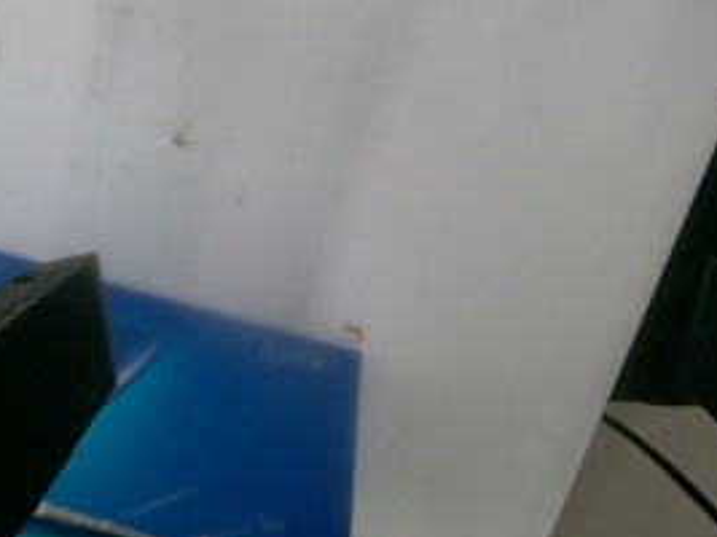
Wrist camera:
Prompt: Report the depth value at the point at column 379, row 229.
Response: The camera is 303mm from the point at column 379, row 229.

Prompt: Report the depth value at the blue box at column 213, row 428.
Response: The camera is 226mm from the blue box at column 213, row 428.

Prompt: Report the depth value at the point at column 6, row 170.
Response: The camera is 297mm from the point at column 6, row 170.

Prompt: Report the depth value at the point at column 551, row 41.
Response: The camera is 276mm from the point at column 551, row 41.

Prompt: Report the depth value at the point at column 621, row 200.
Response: The camera is 297mm from the point at column 621, row 200.

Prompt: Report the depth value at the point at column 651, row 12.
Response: The camera is 272mm from the point at column 651, row 12.

